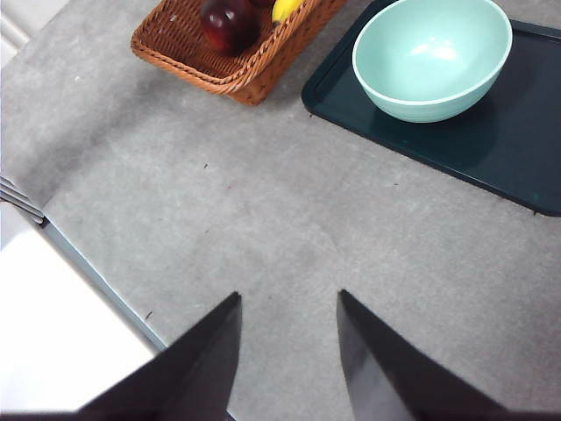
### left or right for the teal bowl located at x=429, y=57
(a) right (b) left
a

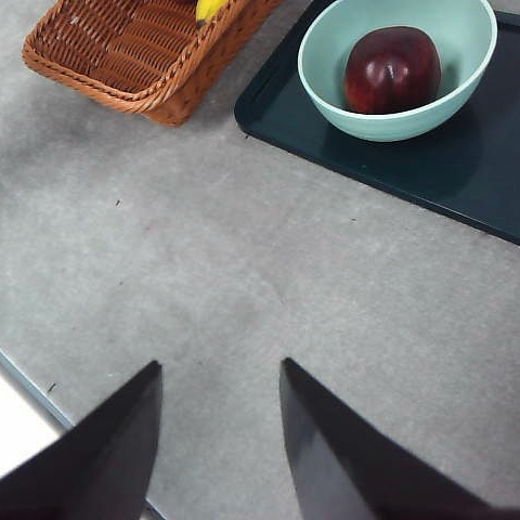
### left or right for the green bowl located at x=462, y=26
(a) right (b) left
a

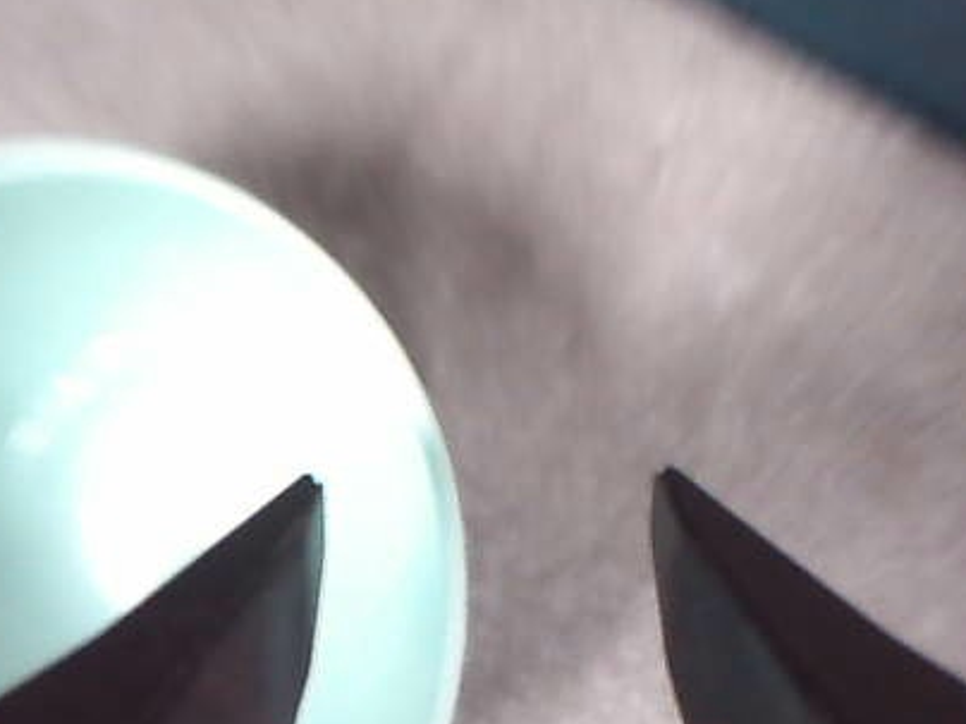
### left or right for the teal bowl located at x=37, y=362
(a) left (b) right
a

